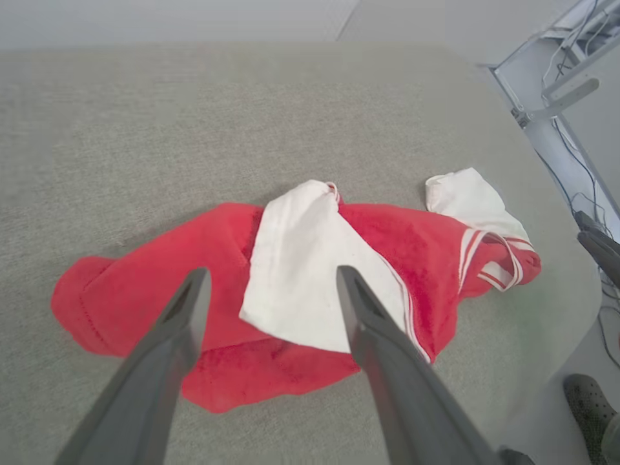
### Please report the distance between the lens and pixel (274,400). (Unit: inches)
Roughly 8.8 inches

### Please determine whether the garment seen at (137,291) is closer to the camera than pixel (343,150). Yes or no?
Yes

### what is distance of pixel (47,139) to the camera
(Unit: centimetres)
Roughly 21.0 centimetres

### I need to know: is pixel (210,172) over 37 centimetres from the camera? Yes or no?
No

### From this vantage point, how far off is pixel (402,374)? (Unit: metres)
Roughly 0.067 metres

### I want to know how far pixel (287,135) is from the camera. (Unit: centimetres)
Roughly 30.2 centimetres

